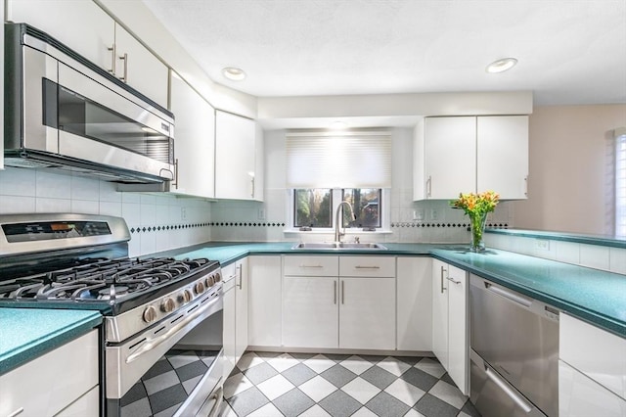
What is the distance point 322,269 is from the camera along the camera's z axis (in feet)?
7.40

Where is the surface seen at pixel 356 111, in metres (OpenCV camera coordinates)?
(0.39, -0.88, 2.50)

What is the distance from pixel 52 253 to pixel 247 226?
1739 mm

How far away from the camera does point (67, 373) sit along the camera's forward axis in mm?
710

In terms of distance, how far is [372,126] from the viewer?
280cm

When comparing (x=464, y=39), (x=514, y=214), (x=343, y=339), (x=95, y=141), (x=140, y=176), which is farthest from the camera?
(x=514, y=214)

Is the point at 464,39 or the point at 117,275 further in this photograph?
the point at 464,39

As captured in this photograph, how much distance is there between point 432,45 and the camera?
1747 mm

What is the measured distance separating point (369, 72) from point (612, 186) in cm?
264

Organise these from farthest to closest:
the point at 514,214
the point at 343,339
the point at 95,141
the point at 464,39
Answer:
the point at 514,214, the point at 343,339, the point at 464,39, the point at 95,141

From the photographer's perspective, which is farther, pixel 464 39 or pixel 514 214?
pixel 514 214

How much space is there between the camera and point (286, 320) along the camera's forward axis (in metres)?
2.26

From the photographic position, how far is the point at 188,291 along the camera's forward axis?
1219 millimetres

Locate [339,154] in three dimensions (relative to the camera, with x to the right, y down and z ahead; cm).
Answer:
(27, -55, 282)

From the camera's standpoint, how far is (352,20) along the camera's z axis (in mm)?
1527

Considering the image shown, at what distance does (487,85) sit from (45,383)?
2998 mm

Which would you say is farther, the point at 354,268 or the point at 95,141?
the point at 354,268

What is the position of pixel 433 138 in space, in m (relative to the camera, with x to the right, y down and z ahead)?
(1.07, -0.62, 2.47)

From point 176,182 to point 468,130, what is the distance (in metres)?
2.37

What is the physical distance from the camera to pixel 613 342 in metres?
0.83

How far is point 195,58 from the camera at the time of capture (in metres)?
1.92

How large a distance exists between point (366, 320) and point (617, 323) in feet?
5.27

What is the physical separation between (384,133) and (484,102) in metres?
0.88
